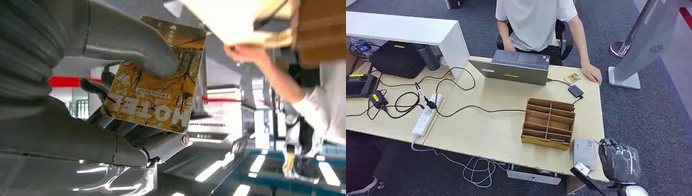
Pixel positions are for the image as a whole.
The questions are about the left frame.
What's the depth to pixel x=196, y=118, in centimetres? 134.9 cm.
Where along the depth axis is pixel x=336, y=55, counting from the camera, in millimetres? Around 200 mm.
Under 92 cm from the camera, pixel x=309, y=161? no
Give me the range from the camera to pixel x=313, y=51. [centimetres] Its depth is about 20.7 cm.
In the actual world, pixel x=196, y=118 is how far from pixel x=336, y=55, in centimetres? About 116.7 cm apart.
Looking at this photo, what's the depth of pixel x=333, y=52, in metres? I'd say 0.200 m.
